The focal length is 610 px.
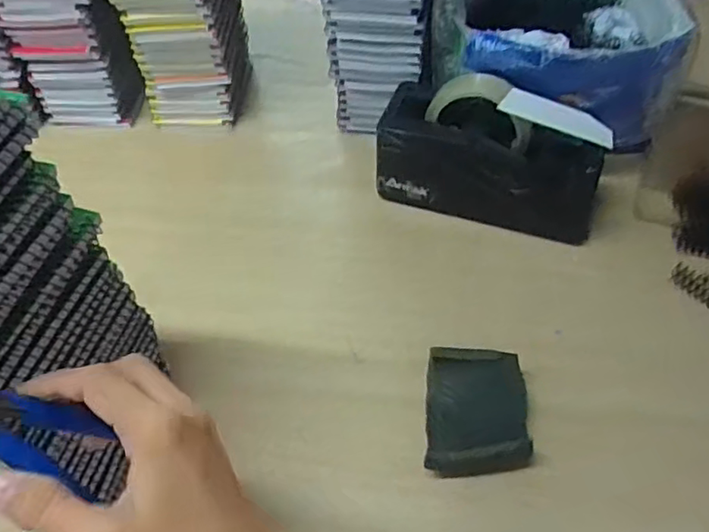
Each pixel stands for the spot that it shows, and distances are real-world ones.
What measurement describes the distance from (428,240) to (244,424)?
0.809ft

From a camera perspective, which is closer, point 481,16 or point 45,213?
point 45,213

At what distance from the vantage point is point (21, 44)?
2.089 ft

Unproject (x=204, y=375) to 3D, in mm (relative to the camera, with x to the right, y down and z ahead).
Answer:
(-123, 89, 495)

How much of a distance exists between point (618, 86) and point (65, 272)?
47.4 cm

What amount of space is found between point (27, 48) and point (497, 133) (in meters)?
0.497

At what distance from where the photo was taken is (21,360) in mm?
317

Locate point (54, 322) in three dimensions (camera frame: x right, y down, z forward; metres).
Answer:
(-0.167, 0.032, 0.336)

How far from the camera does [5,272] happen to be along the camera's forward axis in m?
0.296

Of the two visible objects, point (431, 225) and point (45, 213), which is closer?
point (45, 213)

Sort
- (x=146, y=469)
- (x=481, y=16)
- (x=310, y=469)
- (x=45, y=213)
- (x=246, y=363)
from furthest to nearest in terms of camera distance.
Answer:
(x=481, y=16) > (x=246, y=363) > (x=310, y=469) > (x=45, y=213) > (x=146, y=469)

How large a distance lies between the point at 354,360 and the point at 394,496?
4.48 inches

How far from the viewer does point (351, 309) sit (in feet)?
1.757

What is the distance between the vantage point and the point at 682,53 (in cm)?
53.8

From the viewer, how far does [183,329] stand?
1.703ft

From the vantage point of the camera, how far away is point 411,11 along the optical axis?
0.547 m

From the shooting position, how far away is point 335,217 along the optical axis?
62.3 centimetres

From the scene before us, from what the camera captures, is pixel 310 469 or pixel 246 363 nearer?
pixel 310 469

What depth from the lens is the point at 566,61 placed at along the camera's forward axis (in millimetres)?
521

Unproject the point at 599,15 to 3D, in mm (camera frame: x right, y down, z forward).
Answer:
(266, -271, 659)

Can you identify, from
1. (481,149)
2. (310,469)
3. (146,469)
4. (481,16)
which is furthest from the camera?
(481,16)

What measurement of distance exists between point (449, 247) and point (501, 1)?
33.0cm

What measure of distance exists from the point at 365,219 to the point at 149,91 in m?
0.289
